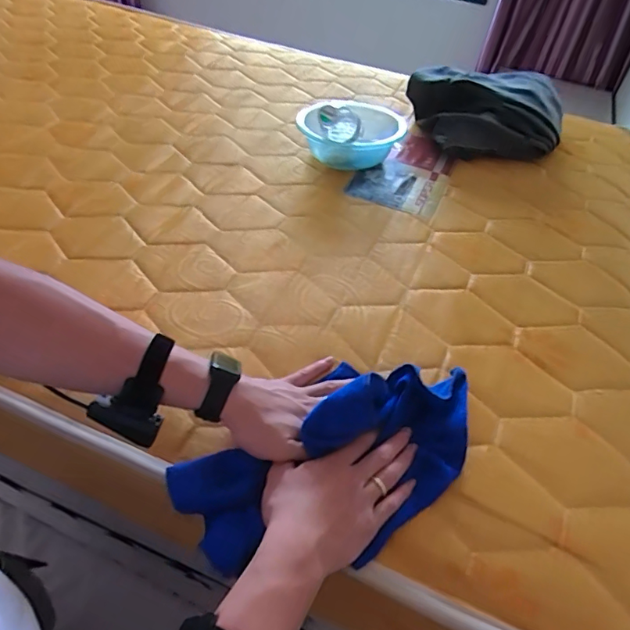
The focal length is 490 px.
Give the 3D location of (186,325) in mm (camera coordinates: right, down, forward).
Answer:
(-164, 13, 621)

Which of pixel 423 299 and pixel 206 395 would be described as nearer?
pixel 206 395

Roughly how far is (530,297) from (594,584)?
0.369 metres

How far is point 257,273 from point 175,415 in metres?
0.241

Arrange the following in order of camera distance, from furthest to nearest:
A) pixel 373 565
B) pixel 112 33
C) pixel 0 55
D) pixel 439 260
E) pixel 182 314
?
pixel 112 33 > pixel 0 55 > pixel 439 260 > pixel 182 314 > pixel 373 565

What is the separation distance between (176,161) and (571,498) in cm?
82.1

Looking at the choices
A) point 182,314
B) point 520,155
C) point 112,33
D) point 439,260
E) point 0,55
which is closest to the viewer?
point 182,314

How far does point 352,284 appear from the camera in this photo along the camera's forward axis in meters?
0.690

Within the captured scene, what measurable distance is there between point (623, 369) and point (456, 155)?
527 millimetres

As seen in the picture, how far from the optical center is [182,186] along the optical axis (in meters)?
0.845

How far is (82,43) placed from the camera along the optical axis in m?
1.273

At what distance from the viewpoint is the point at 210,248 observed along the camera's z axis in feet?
2.402

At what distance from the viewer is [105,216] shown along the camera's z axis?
767 mm

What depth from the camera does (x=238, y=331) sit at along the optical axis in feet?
2.031

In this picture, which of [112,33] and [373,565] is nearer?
[373,565]

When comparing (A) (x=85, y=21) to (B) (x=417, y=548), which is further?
(A) (x=85, y=21)

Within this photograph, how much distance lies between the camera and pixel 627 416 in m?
0.558

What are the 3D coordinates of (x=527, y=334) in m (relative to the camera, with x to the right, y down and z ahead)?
(0.278, 0.026, 0.638)

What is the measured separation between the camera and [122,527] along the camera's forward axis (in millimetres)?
793

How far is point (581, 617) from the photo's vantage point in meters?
0.423

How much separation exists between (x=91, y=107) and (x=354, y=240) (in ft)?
2.208

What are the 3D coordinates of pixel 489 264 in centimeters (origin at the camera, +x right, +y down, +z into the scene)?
(26.3, -7.6, 73.5)

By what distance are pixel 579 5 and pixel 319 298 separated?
2390 millimetres
